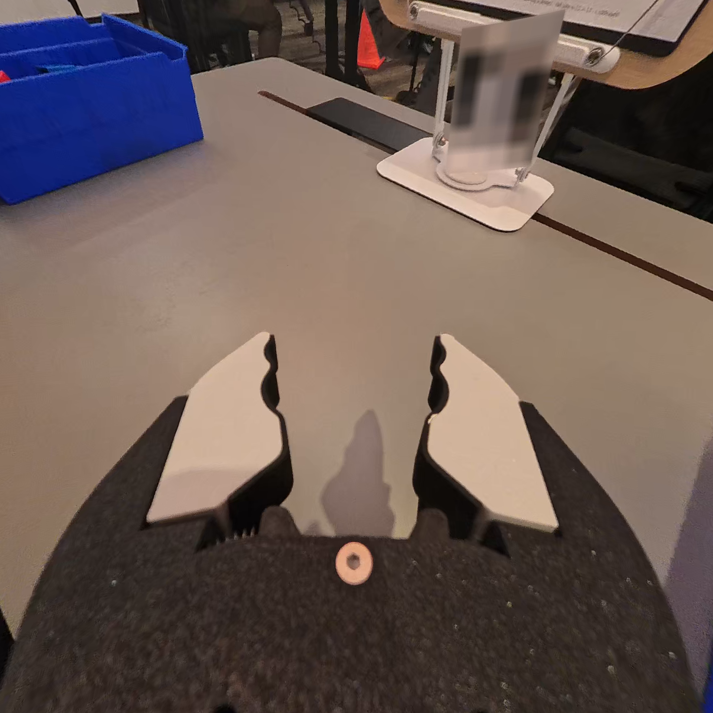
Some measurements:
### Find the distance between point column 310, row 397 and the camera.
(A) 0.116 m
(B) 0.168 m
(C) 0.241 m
C

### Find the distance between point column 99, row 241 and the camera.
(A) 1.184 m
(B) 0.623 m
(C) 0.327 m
C

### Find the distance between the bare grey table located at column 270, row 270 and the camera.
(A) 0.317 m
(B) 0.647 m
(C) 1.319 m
A

